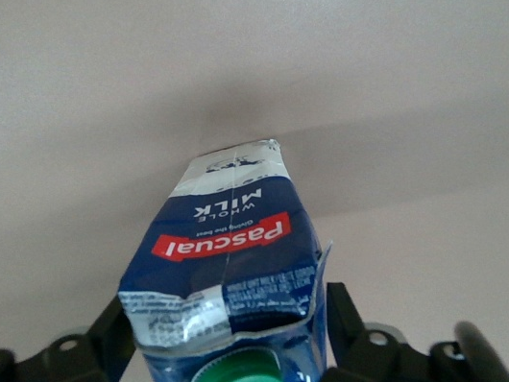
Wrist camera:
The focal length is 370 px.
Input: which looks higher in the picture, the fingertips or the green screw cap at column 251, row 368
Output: the fingertips
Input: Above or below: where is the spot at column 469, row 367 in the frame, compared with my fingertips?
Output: below
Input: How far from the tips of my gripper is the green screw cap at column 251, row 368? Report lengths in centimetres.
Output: 4.7 cm
